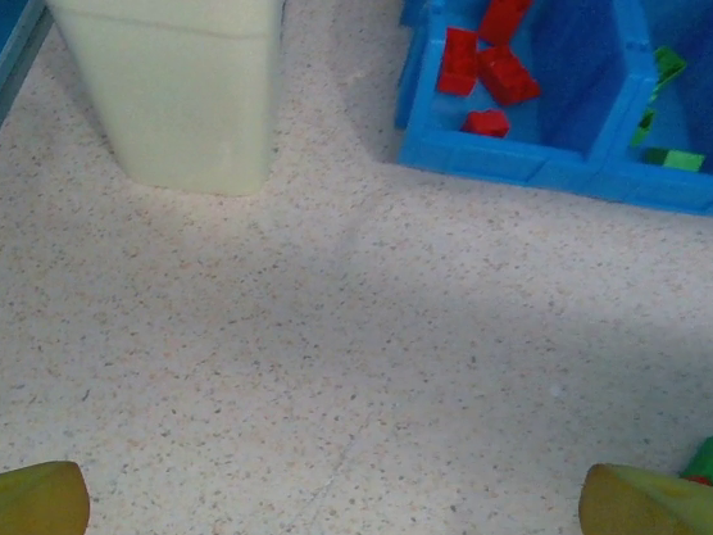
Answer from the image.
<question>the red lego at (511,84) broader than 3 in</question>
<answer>no</answer>
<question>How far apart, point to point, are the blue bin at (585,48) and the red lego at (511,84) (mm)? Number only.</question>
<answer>65</answer>
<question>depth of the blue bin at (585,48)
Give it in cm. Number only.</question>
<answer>40.5</answer>
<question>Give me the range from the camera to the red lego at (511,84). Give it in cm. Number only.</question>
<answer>45.1</answer>
